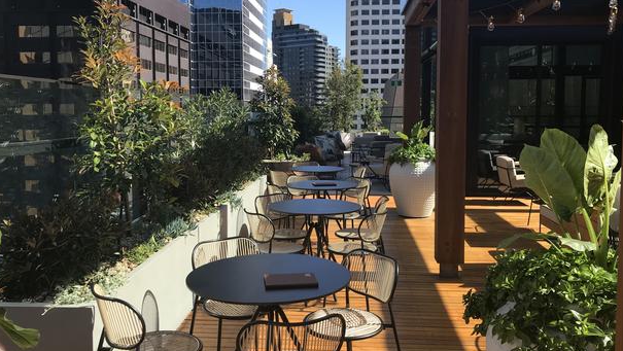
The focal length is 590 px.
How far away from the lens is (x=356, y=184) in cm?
753

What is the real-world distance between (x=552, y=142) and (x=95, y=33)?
3643 millimetres

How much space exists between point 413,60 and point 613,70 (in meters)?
3.60

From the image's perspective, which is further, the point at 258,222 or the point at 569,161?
the point at 258,222

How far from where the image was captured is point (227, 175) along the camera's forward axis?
25.1 feet

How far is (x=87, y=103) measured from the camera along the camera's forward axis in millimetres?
4887

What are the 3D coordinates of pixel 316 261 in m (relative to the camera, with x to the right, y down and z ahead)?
(0.03, 0.54, 3.66)

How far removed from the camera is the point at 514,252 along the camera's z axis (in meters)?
2.90

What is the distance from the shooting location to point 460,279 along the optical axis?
5.74 meters

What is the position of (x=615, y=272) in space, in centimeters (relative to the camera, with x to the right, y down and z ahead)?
(136, 43, 261)

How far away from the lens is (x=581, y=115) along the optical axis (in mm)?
10853

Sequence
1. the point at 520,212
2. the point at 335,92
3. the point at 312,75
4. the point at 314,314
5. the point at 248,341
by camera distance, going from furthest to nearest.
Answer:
the point at 312,75
the point at 335,92
the point at 520,212
the point at 314,314
the point at 248,341

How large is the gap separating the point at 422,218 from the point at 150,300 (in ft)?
19.0

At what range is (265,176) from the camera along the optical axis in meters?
10.3

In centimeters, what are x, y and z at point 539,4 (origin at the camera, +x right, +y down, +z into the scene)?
(330, -248, 846)

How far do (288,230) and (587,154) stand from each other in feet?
12.3

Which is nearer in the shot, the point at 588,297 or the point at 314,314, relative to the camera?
the point at 588,297

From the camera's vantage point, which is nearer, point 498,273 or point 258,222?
point 498,273

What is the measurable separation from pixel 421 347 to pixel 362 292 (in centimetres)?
67

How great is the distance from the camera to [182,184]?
6243 millimetres

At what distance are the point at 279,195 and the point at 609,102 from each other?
23.9ft

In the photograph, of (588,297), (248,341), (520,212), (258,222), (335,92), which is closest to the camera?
(588,297)

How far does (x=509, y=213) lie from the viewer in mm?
9434
